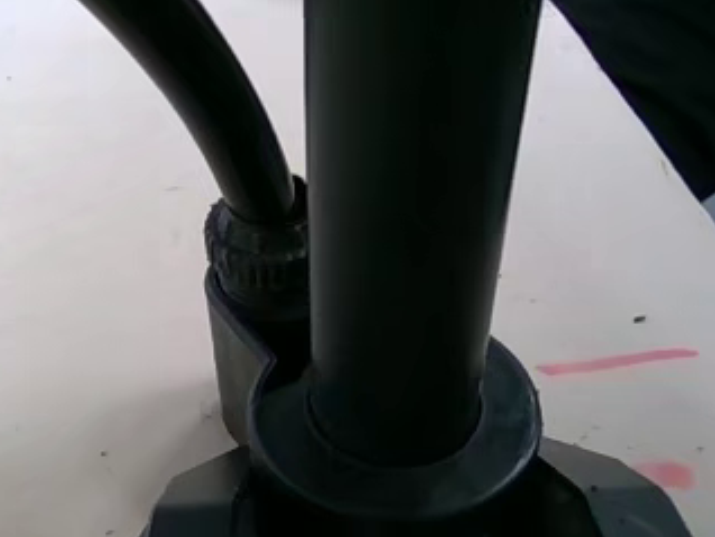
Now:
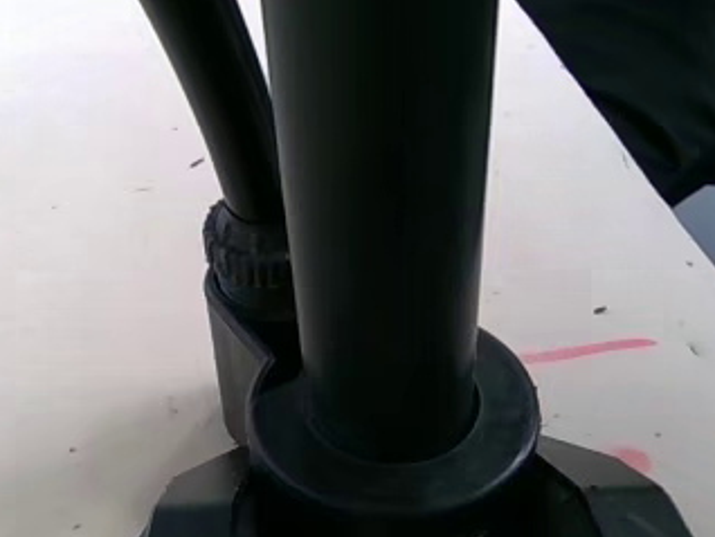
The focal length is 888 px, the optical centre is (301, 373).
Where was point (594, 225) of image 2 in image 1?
[633, 231]
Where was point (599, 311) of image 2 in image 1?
[638, 320]
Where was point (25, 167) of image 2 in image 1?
[56, 164]
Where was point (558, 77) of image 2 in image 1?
[594, 80]
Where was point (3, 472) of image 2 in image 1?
[34, 476]
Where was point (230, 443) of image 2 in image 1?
on the gripper
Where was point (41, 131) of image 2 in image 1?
[72, 128]
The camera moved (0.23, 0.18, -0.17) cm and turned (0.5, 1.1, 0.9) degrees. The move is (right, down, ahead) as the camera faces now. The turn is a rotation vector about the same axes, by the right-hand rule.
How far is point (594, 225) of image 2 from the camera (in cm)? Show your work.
Same point in image 1: (633, 231)
Lens distortion: small
With the camera's turn undone = (633, 231) rotated by (-0.5, -1.1, -0.9) degrees = (611, 235)
Shift in x = 611 - 594 = 17 px
Pixels from centre = 611 - 301 = 310 px
Depth = (focal length * move right - pixels from centre * move ahead) / shift = (888 * 0.23 - 310 * (-0.17)) / 17 = (204.24 - (-52.7)) / 17 = 256.94 / 17 = 15.1 cm
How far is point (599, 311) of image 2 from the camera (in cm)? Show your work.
Same point in image 1: (638, 320)
Lens distortion: small
With the camera's turn undone = (638, 320) rotated by (-0.5, -1.1, -0.9) degrees = (618, 323)
Shift in x = 618 - 599 = 19 px
Pixels from centre = 618 - 301 = 317 px
Depth = (focal length * move right - pixels from centre * move ahead) / shift = (888 * 0.23 - 317 * (-0.17)) / 19 = (204.24 - (-53.89)) / 19 = 258.13 / 19 = 13.6 cm
